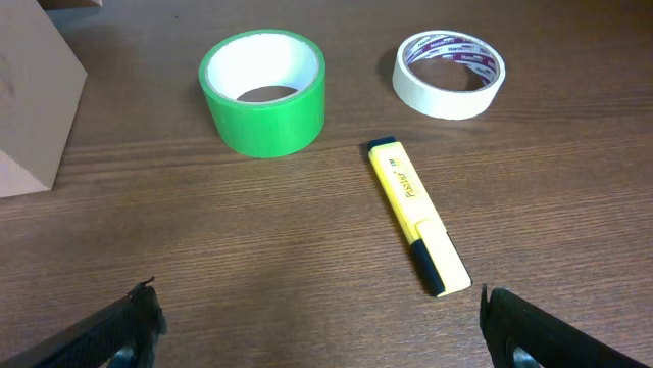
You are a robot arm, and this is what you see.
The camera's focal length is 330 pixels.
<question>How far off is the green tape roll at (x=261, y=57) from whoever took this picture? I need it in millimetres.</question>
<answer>~272 mm</answer>
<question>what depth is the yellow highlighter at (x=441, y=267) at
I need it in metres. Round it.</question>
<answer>~0.19 m</answer>
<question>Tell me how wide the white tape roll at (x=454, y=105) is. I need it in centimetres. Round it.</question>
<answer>~8 cm</answer>
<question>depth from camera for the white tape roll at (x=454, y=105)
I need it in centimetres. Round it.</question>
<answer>~26 cm</answer>
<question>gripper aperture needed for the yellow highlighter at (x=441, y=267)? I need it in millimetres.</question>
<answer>~24 mm</answer>
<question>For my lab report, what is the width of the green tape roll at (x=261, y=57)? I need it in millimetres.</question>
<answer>~81 mm</answer>
